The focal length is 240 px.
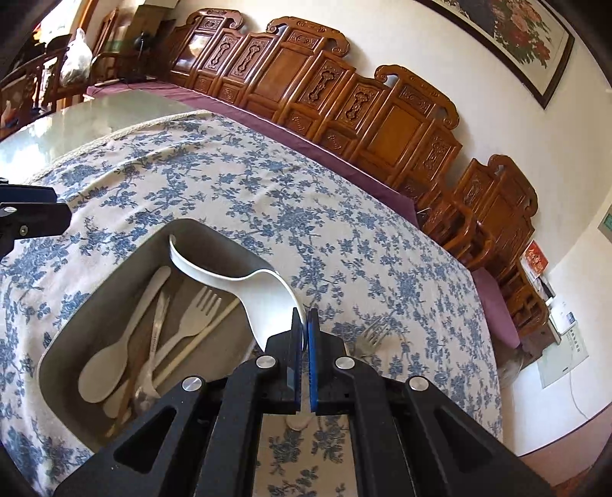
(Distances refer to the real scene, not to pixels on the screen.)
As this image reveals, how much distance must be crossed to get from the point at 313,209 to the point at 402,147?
943 millimetres

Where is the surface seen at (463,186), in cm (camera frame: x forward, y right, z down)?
(106.3, 88.9, -40.3)

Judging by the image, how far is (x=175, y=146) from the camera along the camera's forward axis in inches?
14.17

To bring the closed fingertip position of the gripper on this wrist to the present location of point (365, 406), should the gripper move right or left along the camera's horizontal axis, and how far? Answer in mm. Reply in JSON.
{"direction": "right", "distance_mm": 17}

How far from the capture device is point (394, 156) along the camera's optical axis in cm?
108.9

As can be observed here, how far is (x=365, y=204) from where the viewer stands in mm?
548

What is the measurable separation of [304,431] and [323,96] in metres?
1.325

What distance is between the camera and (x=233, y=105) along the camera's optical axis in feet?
3.684

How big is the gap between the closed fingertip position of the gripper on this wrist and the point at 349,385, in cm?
6.0

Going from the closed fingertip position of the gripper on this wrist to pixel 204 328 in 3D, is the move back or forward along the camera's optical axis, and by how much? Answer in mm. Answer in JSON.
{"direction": "forward", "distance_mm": 62}

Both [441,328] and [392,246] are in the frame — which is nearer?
[441,328]

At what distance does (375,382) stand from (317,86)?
134.0 cm

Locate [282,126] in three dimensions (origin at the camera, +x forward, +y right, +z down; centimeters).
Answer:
(113.9, -11.9, -71.5)

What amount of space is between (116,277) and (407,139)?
1.293 m

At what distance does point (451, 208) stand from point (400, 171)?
402 mm

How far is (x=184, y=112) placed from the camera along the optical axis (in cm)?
50.2

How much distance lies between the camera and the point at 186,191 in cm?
30.5

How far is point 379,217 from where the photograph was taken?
53.8cm

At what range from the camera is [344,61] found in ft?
3.016

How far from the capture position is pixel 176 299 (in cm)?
20.0

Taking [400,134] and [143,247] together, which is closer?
[143,247]

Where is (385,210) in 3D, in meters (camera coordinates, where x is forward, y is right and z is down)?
(0.588, 0.214, -0.125)

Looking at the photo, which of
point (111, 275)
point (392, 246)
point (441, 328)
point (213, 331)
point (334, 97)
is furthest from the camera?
point (334, 97)

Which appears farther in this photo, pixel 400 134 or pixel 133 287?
pixel 400 134

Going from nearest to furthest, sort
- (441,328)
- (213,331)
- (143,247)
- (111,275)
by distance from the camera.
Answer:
(111,275) → (143,247) → (213,331) → (441,328)

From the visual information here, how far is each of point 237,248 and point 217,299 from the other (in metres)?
0.050

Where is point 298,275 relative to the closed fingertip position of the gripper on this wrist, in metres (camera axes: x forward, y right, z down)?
(0.168, -0.009, -0.014)
